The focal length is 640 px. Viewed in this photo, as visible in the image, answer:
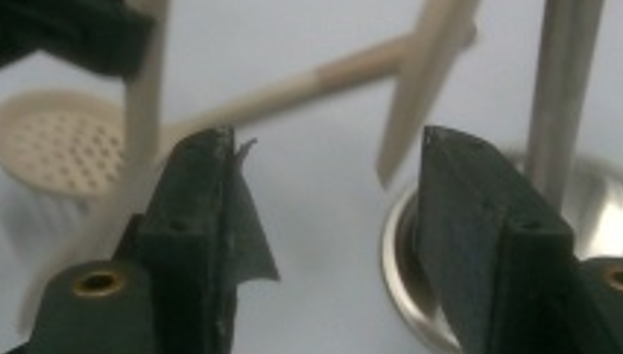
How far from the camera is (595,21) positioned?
0.220 metres

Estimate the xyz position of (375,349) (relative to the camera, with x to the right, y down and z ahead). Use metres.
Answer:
(0.029, 0.079, 0.301)

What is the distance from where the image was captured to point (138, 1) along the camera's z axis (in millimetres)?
193

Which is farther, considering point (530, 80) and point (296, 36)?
point (296, 36)

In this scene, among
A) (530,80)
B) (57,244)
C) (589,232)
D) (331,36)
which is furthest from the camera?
(331,36)

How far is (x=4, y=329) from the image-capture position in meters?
0.324

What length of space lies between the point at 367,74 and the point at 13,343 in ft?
0.870

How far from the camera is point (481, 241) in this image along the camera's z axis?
0.260 ft

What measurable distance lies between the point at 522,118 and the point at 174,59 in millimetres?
250

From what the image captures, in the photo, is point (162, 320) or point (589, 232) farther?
point (589, 232)

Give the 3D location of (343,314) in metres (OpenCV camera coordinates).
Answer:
(0.015, 0.066, 0.314)

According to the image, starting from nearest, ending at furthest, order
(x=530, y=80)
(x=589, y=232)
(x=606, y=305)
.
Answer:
(x=606, y=305) < (x=589, y=232) < (x=530, y=80)

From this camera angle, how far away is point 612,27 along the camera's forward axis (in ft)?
1.422

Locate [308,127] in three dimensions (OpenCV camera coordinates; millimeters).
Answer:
(-2, -32, 406)

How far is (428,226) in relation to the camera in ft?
0.322

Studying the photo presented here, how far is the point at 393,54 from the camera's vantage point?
0.426 meters

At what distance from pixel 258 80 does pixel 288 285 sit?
0.169 metres

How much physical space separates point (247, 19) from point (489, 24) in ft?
0.601

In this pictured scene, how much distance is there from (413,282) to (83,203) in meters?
0.199

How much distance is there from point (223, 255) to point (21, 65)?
1.519ft

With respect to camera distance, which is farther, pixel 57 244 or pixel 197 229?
pixel 57 244

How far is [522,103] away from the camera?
0.395 meters

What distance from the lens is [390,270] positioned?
1.055 ft
